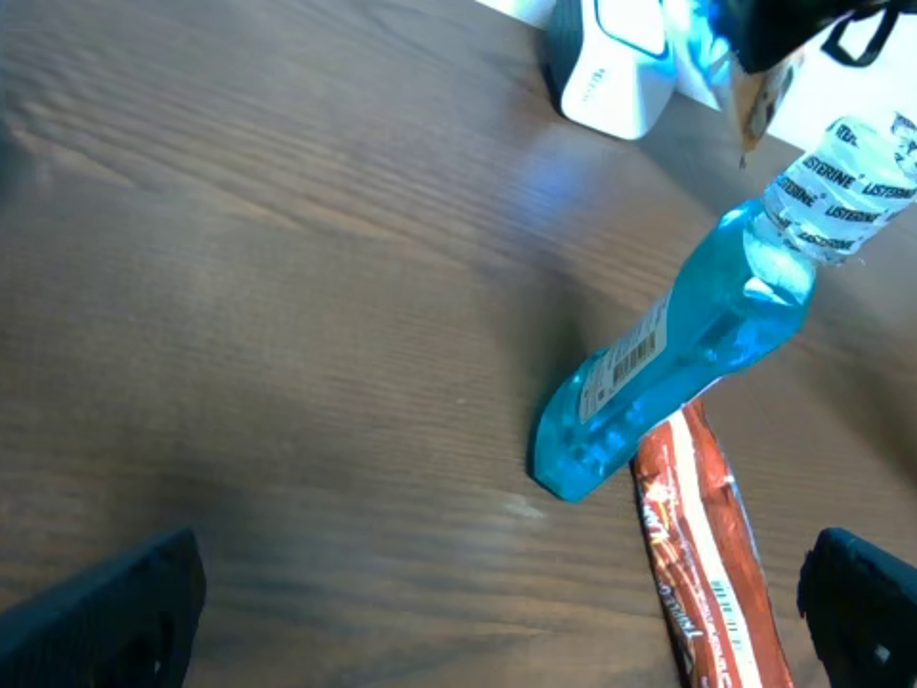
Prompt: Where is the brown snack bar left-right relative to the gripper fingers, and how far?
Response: Just about 90 millimetres to the right.

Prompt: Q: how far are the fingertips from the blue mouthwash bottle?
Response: The fingertips are 137 millimetres from the blue mouthwash bottle.

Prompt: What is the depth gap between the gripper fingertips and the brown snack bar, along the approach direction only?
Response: 127 millimetres ahead.

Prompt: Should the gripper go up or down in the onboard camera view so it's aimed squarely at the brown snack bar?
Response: It has to go down to point at the brown snack bar.

